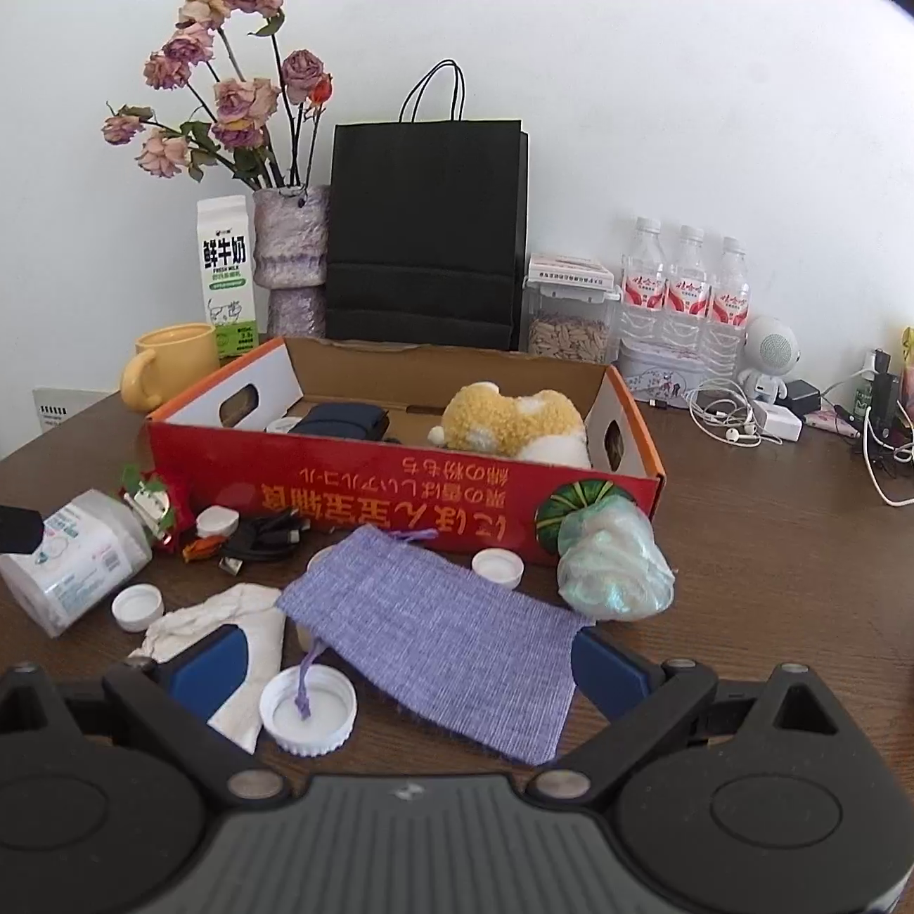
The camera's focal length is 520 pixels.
If objects are stored in an array ordered by image column, with index 0 at the left, which gets the last index: the purple woven pouch or the crumpled tissue?
the purple woven pouch
In standard image pixel coordinates, would the check x(the crumpled tissue) < x(the plush toy) pass?
yes
